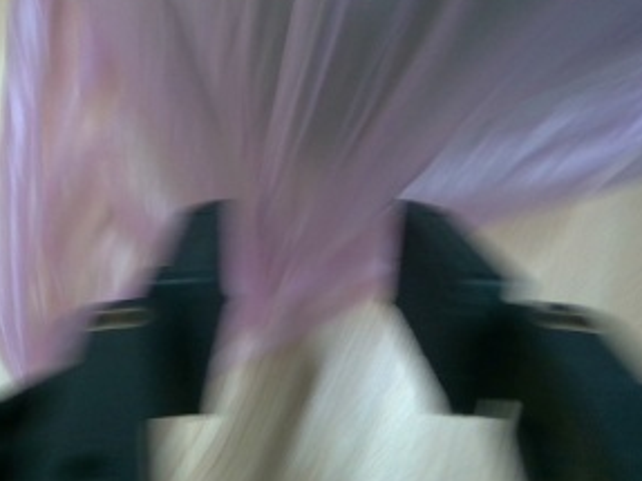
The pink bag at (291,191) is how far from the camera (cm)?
13.5 centimetres.

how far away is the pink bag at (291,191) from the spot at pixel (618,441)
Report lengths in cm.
9.6 centimetres.

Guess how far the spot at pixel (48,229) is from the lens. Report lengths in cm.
13.1 centimetres.

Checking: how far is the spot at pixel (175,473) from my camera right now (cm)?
11.5 centimetres.

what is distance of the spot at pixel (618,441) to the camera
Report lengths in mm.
54 millimetres.

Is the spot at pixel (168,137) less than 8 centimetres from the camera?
No.

